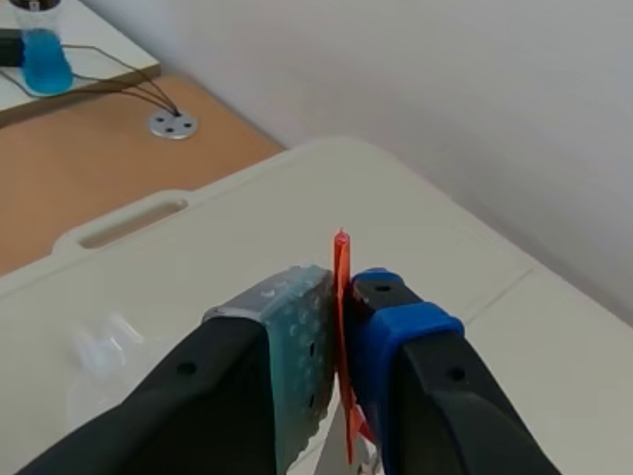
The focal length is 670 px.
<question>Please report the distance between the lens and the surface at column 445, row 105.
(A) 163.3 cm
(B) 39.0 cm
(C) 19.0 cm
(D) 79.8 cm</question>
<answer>(D)</answer>
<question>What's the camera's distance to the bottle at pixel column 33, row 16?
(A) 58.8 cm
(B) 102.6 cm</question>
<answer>(B)</answer>
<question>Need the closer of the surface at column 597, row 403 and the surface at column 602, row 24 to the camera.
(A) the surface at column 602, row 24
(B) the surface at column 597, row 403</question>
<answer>(B)</answer>
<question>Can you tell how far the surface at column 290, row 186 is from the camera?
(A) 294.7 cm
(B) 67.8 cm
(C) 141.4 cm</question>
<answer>(B)</answer>
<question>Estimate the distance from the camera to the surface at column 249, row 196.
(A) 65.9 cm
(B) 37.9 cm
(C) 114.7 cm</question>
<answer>(A)</answer>
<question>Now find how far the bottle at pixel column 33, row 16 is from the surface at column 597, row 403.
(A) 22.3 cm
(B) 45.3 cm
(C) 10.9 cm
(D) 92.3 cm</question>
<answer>(D)</answer>
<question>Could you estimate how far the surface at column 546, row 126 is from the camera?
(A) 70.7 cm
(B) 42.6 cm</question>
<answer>(A)</answer>
